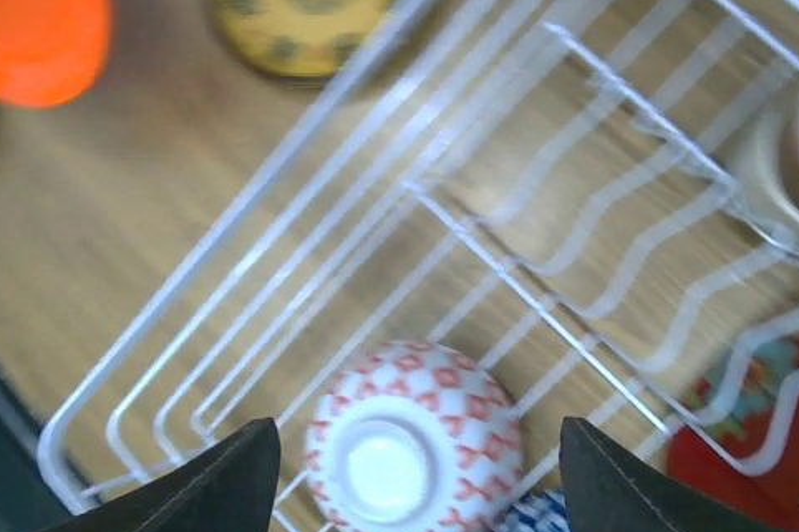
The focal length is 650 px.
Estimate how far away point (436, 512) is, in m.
0.303
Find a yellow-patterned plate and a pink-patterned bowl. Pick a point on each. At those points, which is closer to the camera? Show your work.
Yellow-patterned plate: at (297, 7), depth: about 38.8 cm
Pink-patterned bowl: at (415, 458), depth: about 29.8 cm
Comparison: 29.8 < 38.8
Closer: pink-patterned bowl
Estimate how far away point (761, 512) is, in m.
0.262
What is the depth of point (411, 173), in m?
0.377
